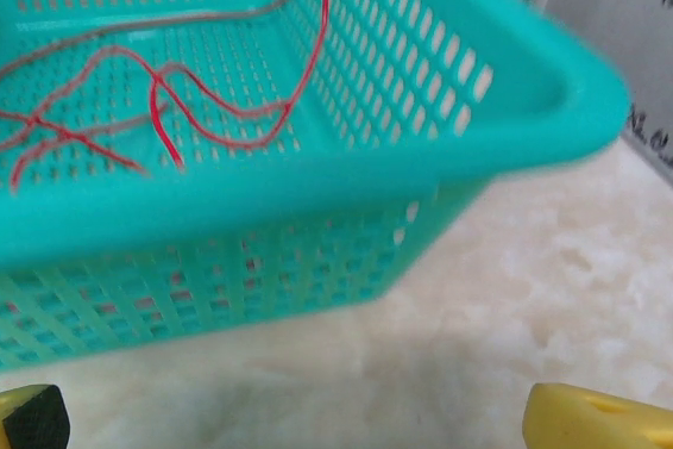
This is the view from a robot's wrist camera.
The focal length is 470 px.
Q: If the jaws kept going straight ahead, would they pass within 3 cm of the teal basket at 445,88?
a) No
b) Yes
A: a)
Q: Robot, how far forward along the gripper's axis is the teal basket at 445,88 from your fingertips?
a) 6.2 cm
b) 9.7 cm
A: b)
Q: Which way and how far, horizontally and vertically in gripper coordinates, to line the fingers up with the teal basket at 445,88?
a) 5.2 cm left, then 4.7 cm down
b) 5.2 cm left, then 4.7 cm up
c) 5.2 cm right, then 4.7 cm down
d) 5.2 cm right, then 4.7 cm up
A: d)
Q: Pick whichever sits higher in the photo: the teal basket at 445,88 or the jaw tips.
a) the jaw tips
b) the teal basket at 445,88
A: b)
